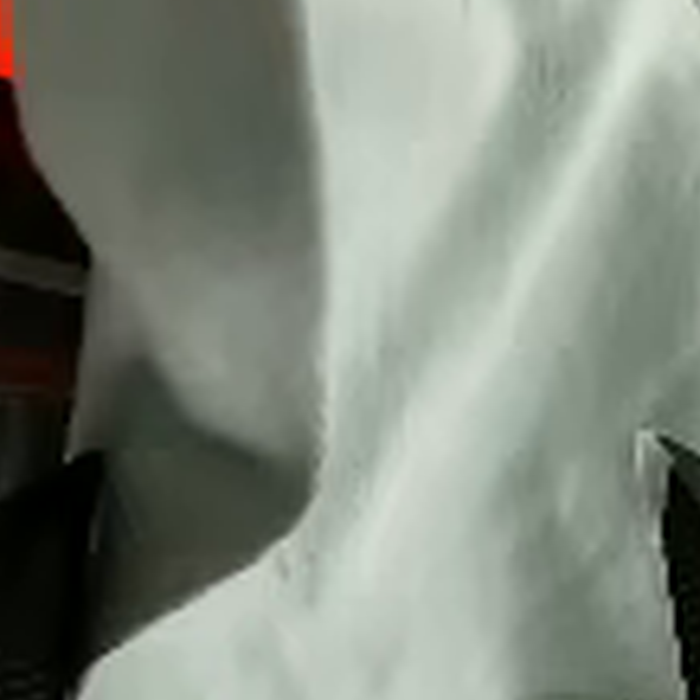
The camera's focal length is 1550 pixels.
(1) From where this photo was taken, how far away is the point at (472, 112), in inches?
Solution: 7.5 in
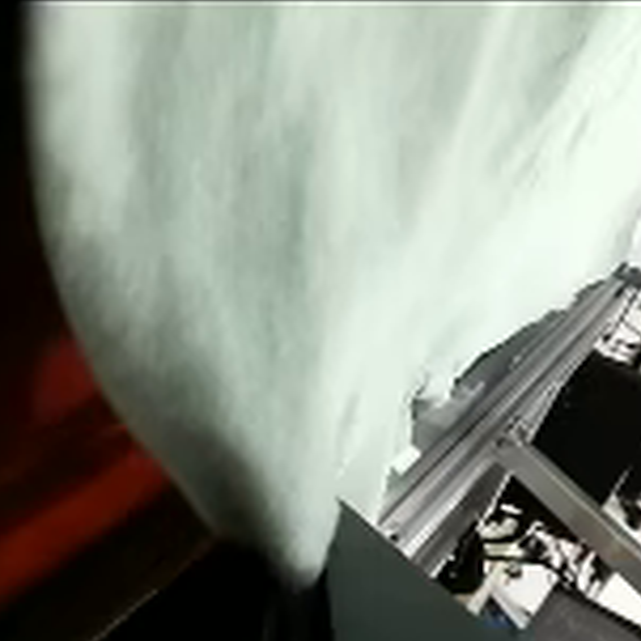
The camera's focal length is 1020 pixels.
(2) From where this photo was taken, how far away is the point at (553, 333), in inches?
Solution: 28.4 in
